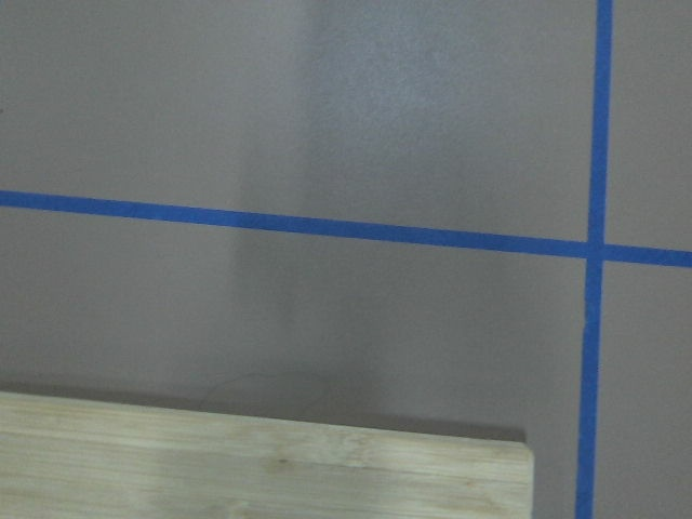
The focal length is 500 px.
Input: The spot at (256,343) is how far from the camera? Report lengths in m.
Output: The camera depth at the spot at (256,343) is 0.305m.
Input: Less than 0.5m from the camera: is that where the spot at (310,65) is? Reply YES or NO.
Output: YES.
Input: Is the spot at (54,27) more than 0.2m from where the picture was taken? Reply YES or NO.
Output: YES.
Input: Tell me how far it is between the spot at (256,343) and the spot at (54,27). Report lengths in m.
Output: The straight-line distance between the spot at (256,343) and the spot at (54,27) is 0.251m.
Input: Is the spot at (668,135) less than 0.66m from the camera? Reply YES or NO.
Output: YES.
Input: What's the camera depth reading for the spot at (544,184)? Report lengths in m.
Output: The z-distance from the camera to the spot at (544,184) is 0.310m.
